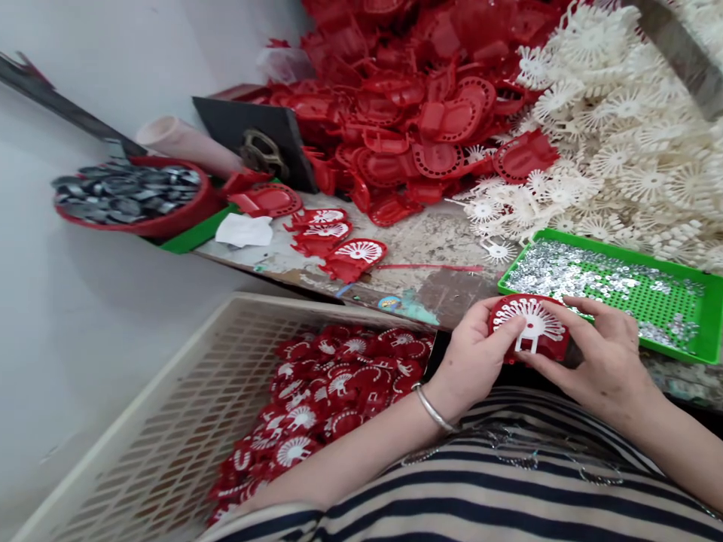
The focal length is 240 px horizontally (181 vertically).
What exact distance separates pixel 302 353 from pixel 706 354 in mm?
1048

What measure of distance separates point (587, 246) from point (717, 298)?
170mm

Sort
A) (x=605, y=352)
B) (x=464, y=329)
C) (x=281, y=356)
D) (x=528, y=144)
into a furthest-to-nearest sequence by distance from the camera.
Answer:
1. (x=281, y=356)
2. (x=528, y=144)
3. (x=464, y=329)
4. (x=605, y=352)

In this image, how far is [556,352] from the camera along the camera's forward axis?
0.578ft

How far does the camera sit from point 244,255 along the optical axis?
54.1 centimetres

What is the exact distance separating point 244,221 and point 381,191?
0.24 meters

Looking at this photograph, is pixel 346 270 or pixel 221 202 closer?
pixel 346 270

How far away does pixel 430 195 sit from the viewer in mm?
409

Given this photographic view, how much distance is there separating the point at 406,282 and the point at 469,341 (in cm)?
18.1

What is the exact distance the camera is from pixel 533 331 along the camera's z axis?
18.9 cm

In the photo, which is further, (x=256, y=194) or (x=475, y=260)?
(x=256, y=194)

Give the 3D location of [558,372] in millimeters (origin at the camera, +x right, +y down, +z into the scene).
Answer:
(161, 120, 161)

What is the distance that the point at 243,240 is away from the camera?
536 mm

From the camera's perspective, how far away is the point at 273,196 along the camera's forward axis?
0.58 meters

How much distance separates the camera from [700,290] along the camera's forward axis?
0.530 ft

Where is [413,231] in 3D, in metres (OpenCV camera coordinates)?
(0.084, -0.092, 0.422)

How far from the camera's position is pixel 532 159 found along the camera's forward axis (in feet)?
0.99

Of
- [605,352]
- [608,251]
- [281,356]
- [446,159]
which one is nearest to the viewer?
[605,352]

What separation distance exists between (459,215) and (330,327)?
803 millimetres

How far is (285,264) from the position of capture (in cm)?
48.8

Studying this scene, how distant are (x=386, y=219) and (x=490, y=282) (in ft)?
0.83

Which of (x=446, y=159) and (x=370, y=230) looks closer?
(x=446, y=159)

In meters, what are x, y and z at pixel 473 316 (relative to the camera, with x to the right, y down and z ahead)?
(0.104, 0.060, 0.216)
